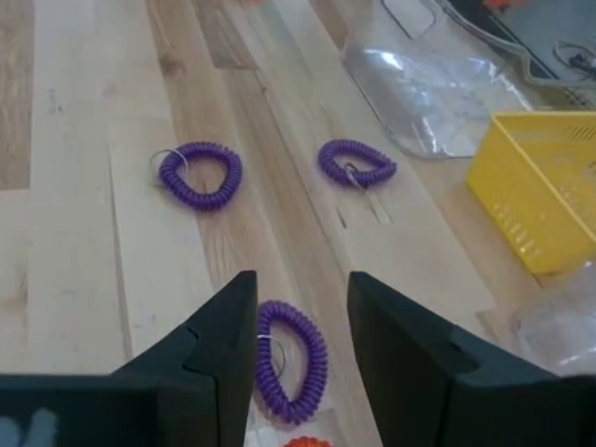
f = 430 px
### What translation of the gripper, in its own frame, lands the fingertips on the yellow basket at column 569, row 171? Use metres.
Move the gripper 0.245 metres to the right, 0.036 metres down and 0.249 metres forward.

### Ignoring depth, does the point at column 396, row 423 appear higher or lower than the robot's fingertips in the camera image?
The point at column 396, row 423 is lower in the camera image.

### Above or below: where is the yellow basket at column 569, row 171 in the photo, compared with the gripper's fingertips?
The yellow basket at column 569, row 171 appears above the gripper's fingertips in the photo.

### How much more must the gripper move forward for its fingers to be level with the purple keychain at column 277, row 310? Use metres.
Close to 0.088 metres.

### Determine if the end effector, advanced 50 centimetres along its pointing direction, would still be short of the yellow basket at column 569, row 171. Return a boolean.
false

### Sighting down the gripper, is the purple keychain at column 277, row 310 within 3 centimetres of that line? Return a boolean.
false

